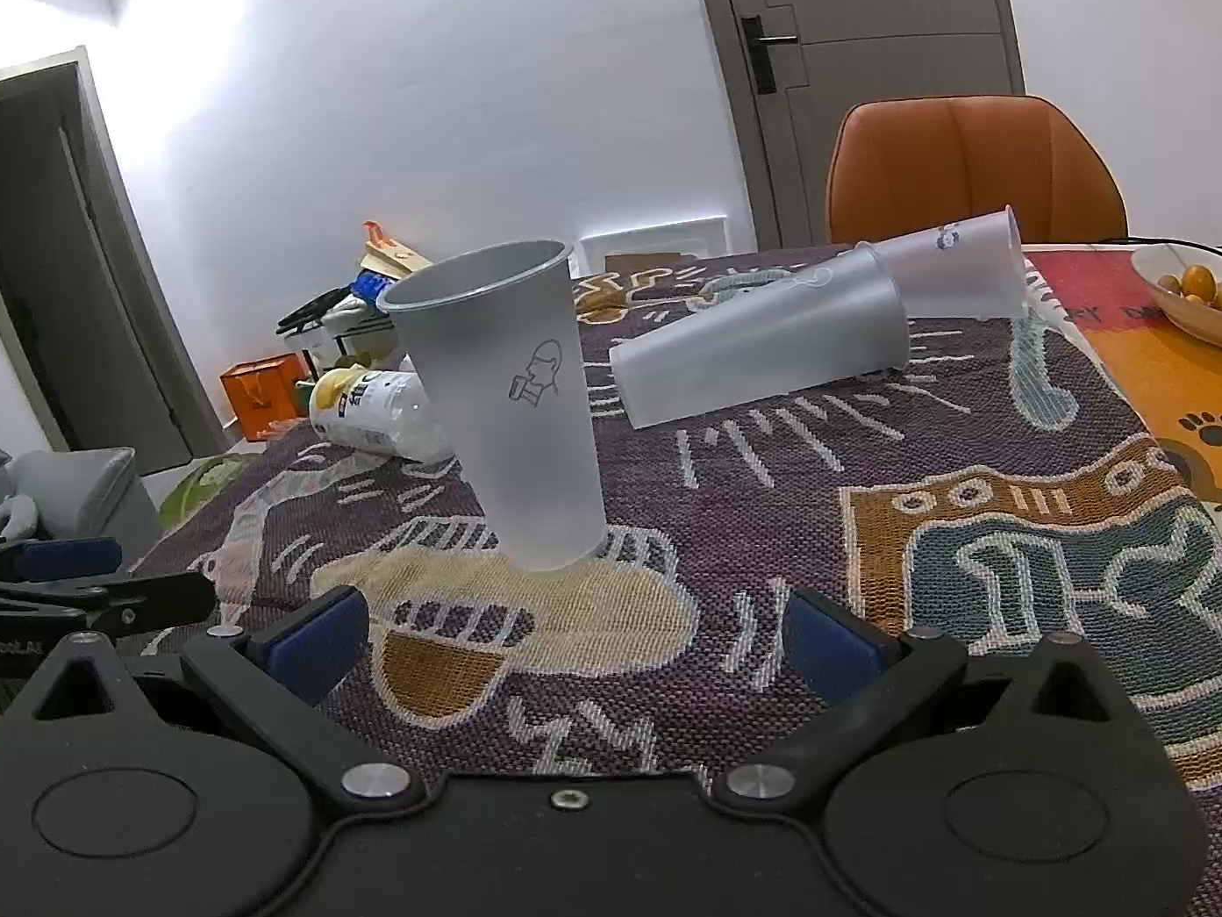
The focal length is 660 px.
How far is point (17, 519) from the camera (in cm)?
132.2
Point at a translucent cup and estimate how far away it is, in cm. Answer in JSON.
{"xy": [489, 333], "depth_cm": 24.6}
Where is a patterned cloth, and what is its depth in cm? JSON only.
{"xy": [982, 491], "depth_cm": 26.9}
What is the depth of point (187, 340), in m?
2.596
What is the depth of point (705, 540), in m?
0.309
